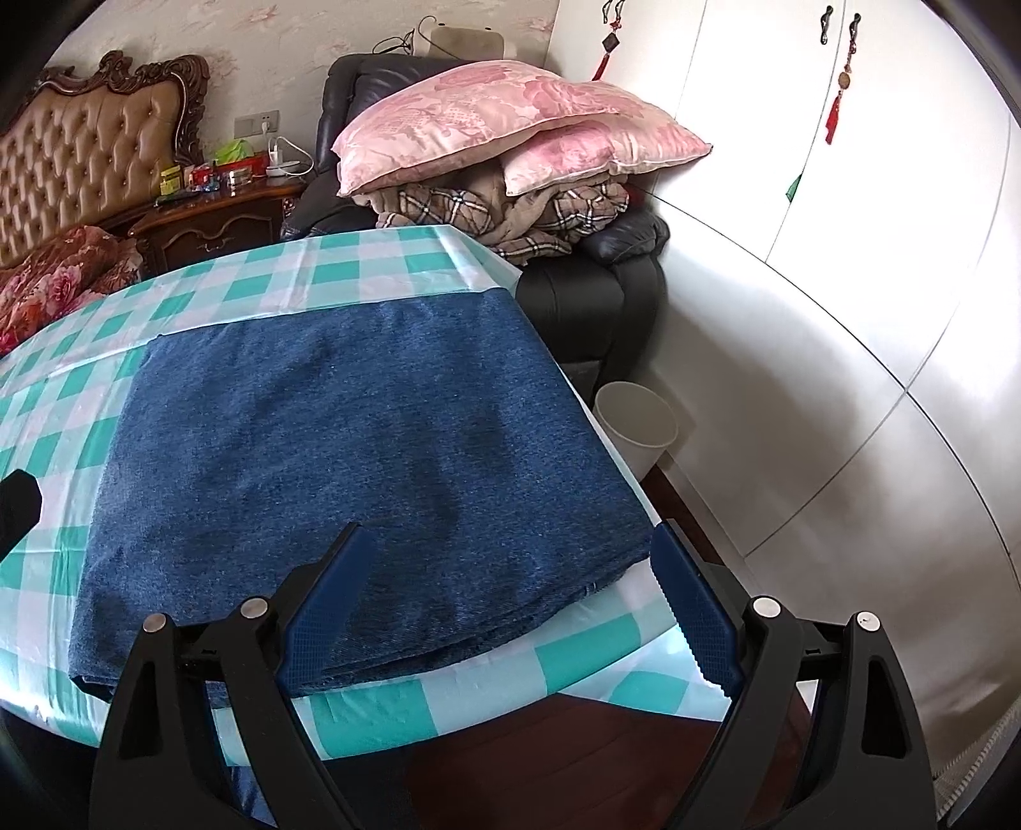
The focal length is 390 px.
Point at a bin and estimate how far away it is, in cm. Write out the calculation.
Pixel: (635, 425)
Edges: (611, 382), (662, 455)
Span in the image = √((662 - 611)² + (455 - 382)²) = 89 px
Physical span ≈ 22.9 cm
Distance = focal length · physical span / span in the image = 390 · 22.9 / 89 = 100.3 cm
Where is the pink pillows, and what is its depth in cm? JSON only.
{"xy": [505, 122], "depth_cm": 56.9}
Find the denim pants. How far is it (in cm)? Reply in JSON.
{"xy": [358, 460], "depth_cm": 18.8}
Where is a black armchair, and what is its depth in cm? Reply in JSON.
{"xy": [594, 288], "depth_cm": 82.7}
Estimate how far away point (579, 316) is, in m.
0.83
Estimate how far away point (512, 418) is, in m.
0.22
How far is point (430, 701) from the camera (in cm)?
14.2
